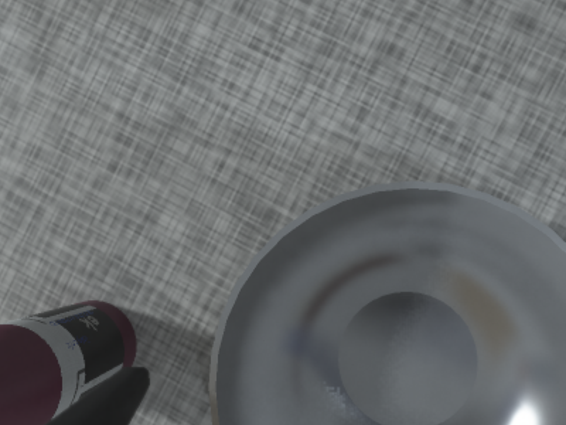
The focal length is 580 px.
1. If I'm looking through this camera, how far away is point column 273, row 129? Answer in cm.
29.7
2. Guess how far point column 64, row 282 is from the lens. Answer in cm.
31.5
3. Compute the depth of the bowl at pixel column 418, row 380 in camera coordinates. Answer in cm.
27.9
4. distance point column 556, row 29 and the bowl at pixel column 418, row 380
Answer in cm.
18.6
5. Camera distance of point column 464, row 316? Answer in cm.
27.6
